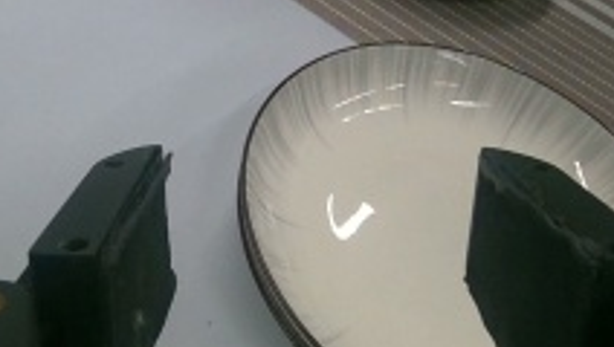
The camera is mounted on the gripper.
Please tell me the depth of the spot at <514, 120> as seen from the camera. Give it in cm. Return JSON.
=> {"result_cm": 29.6}
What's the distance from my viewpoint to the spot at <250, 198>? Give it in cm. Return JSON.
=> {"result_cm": 21.6}
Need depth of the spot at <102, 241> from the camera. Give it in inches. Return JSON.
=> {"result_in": 3.0}
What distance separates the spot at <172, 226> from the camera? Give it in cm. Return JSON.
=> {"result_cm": 24.2}
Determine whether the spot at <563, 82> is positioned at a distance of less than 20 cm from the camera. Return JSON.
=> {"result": false}
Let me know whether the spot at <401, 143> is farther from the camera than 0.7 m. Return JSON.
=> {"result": false}
